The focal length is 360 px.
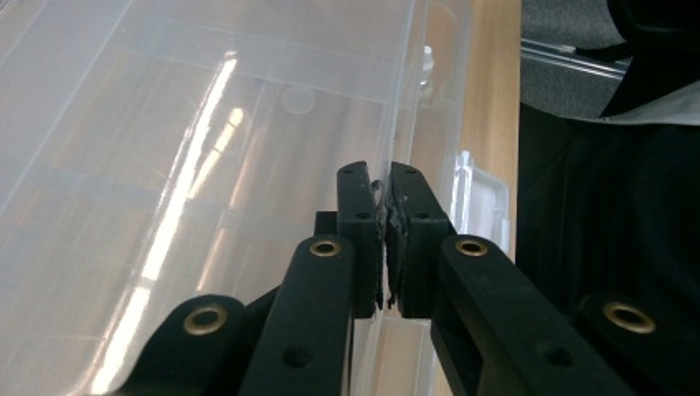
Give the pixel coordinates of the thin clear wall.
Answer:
(165,165)

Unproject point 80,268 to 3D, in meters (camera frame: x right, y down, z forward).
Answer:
(-0.156, 0.040, 0.205)

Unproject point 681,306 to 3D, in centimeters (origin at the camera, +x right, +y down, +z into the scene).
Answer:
(20.0, 6.5, 21.5)

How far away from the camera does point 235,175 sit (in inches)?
9.04

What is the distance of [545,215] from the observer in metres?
0.319

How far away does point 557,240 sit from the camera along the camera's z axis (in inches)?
11.70

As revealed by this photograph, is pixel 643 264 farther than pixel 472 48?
No

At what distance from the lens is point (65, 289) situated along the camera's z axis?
20.0 cm

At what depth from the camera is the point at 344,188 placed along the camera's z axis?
0.345ft

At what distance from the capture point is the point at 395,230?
93 millimetres

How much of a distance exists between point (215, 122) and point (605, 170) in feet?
1.065

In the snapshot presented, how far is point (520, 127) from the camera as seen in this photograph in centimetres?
41.9

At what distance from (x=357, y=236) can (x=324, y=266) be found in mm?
16

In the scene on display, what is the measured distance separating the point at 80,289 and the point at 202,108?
13.0 centimetres

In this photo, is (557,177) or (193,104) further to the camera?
(557,177)

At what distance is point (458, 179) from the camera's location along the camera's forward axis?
186mm

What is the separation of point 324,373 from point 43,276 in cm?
22.8

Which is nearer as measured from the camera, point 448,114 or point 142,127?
point 448,114
